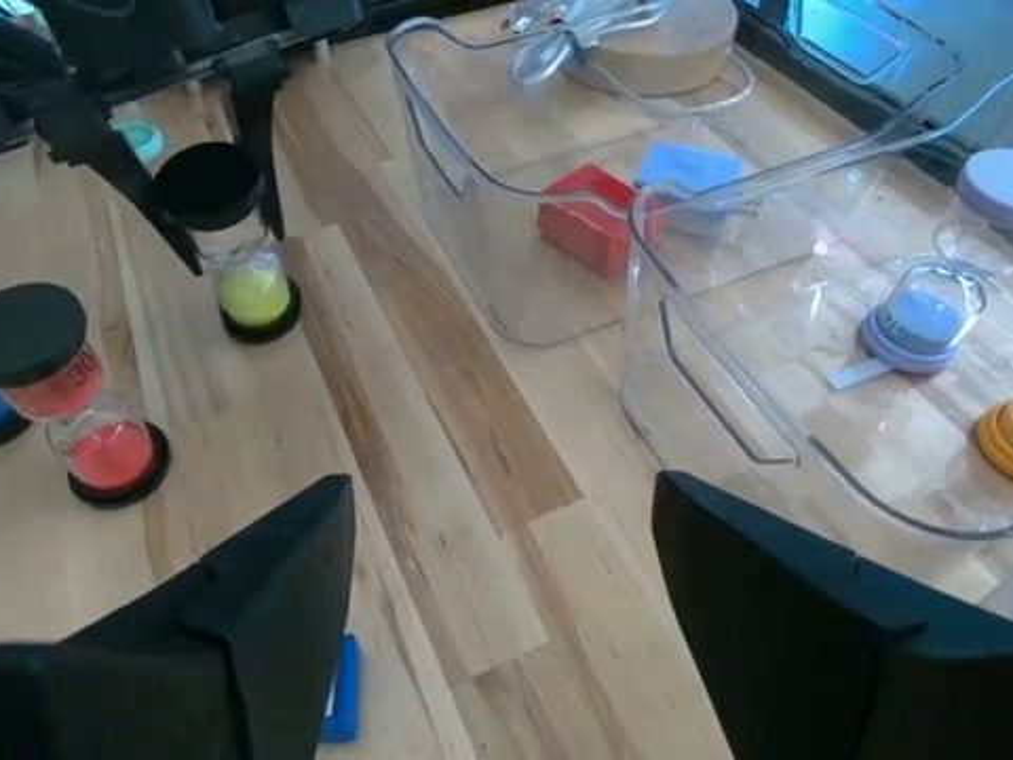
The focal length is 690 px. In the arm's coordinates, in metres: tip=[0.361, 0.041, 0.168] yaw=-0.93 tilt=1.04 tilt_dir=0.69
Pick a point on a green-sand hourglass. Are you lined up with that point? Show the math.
Green-sand hourglass: at (233, 239)
Going straight down, the gripper lands at: (527, 739)
Error right in the picture ≈ -0.117 m
Error up in the picture ≈ 0.187 m
Picture right, in the arm's axes = (cos(yaw), sin(yaw)) = (cos(-0.93), sin(-0.93)) = (0.598, -0.802)
Picture up, in the arm's axes = (-sin(yaw), cos(yaw)) = (0.802, 0.598)
Move = error right · picture right + error up · picture up = -0.117 · (0.598, -0.802) + 0.187 · (0.802, 0.598) = (0.080, 0.206) m
Target = tip + move = (0.361, 0.041) + (0.080, 0.206) = (0.441, 0.247) m
Distance to move = √(0.080² + 0.206²) = 0.221 m
Lined up (within 0.02 m)? 0.221 ≥ 0.02, so no
